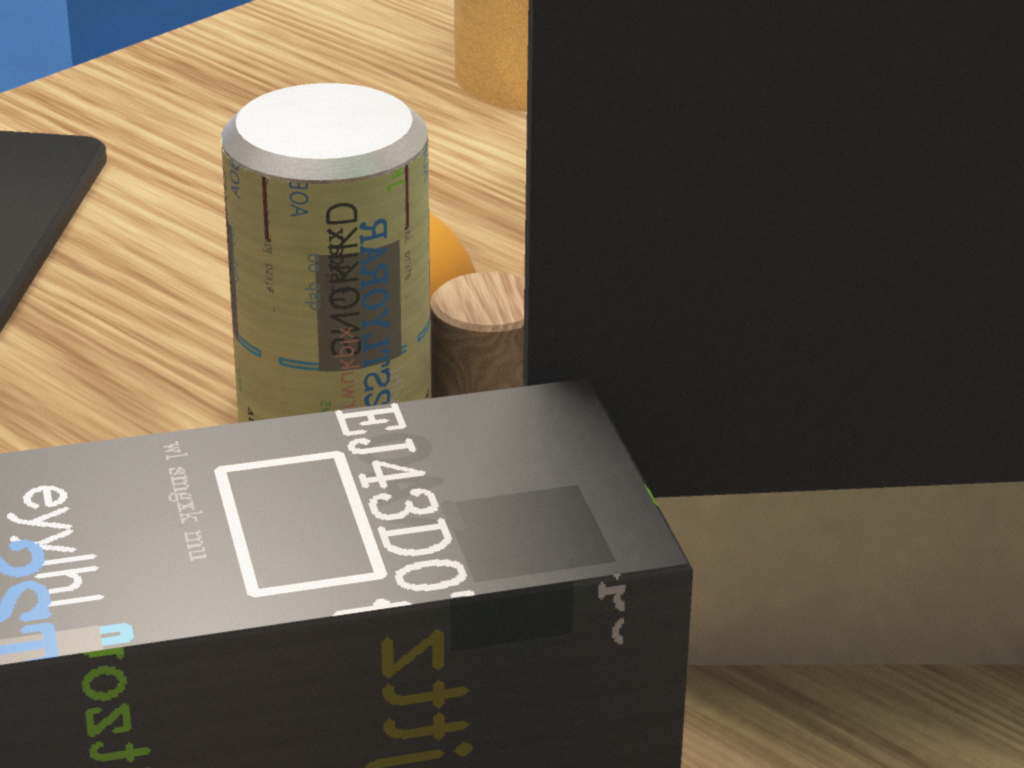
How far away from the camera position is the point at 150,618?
37.2 cm

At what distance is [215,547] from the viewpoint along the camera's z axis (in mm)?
389

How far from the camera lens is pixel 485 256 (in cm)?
81.5

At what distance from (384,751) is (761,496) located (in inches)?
8.80

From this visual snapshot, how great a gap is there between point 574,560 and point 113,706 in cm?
7.9

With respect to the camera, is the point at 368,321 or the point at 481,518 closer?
the point at 481,518

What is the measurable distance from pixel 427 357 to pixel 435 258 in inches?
2.67

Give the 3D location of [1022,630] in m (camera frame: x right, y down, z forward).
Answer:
(0.135, 0.065, 0.617)

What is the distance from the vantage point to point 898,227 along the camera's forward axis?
1.419 ft

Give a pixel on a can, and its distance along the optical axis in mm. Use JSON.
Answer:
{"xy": [327, 251], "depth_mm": 586}

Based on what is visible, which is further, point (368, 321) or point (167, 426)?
point (167, 426)

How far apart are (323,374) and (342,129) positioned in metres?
0.064

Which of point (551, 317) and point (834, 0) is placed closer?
point (834, 0)

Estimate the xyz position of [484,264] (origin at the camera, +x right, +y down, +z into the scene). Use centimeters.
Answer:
(-1.0, -4.2, 81.0)

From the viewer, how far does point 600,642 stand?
389 mm

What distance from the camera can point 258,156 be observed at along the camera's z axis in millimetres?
581

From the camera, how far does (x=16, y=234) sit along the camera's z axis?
808 mm

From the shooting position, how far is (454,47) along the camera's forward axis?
94.0cm
